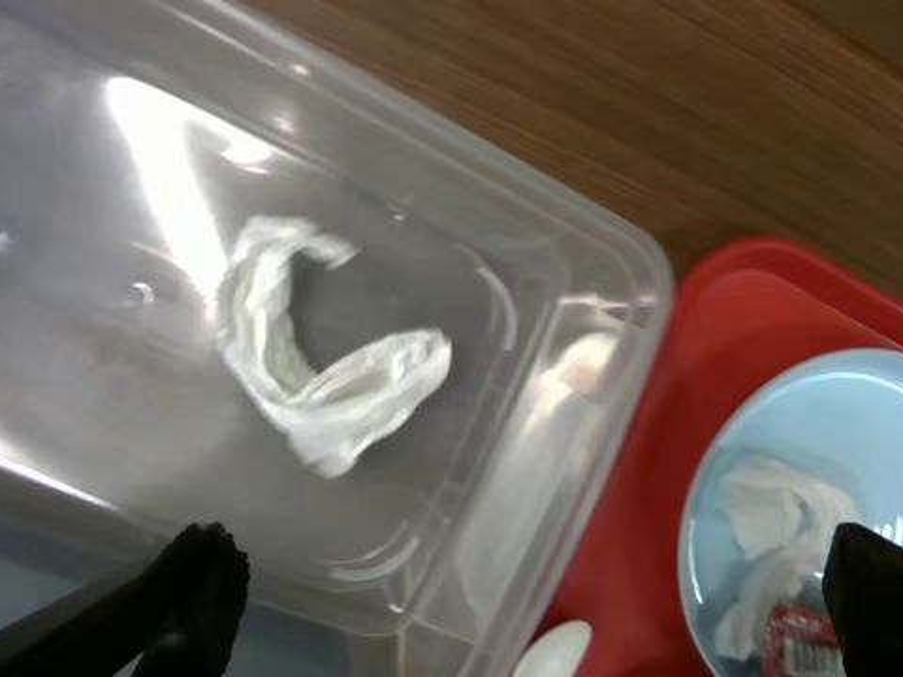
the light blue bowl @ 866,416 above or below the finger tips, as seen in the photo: Above.
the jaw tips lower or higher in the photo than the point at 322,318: Lower.
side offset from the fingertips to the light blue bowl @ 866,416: Right 16 cm.
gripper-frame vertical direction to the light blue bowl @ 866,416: Down.
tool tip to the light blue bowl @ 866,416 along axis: 18 cm.
